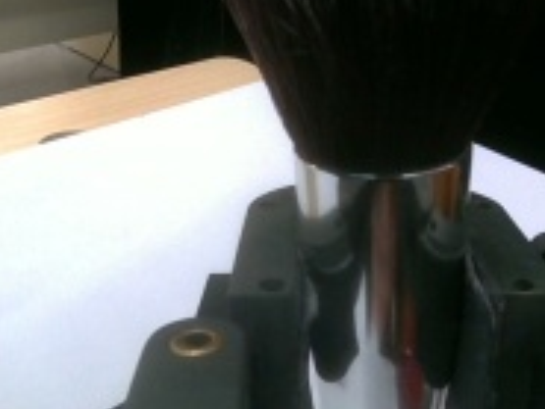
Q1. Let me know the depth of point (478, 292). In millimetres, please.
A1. 77 mm

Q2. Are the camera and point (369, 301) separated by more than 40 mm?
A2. yes

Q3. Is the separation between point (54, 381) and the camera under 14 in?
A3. yes

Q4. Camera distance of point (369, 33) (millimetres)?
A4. 66 mm

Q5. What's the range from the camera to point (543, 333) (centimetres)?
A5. 7.1 cm

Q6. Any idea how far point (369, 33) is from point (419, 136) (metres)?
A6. 0.015 m

